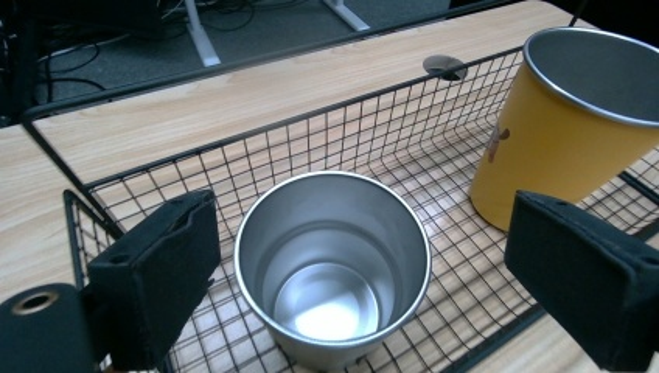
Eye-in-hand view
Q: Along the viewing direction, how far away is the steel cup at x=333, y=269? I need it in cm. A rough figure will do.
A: 22 cm or so.
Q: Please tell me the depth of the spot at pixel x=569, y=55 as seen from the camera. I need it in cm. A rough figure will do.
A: Depth: 20 cm.
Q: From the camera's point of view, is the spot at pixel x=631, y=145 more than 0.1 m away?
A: yes
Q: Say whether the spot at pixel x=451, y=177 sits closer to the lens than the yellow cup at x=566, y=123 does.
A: no
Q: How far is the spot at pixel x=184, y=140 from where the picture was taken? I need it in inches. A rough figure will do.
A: 11 in.
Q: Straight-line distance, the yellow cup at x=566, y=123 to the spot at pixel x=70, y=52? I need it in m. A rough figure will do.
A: Roughly 1.85 m in a straight line.
